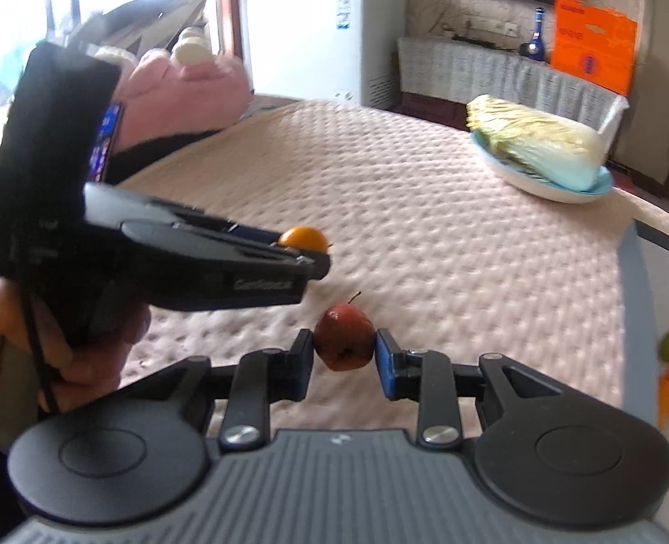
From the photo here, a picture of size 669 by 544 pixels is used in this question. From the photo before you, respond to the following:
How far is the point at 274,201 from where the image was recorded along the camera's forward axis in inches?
12.90

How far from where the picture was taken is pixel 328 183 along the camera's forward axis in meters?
0.35

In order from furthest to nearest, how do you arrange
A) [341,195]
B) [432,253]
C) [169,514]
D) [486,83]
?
[486,83] → [341,195] → [432,253] → [169,514]

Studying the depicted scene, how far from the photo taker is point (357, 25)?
1363 mm

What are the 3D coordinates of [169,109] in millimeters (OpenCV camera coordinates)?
(-223, -214, 381)

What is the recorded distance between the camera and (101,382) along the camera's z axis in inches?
4.92

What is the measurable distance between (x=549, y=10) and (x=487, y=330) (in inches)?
78.37

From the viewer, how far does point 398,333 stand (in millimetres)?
213

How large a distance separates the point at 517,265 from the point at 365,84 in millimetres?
1667

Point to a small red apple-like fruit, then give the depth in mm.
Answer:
(344,343), 124 mm

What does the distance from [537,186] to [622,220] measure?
0.460 ft

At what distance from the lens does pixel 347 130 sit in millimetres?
467

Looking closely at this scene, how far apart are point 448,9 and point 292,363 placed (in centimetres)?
225.7

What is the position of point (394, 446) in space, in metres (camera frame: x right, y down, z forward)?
(0.010, 0.031, 0.054)

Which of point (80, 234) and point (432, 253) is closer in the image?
point (80, 234)

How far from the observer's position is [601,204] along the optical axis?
0.33 meters

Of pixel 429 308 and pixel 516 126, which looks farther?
pixel 516 126

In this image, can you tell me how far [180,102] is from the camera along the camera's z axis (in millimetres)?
385
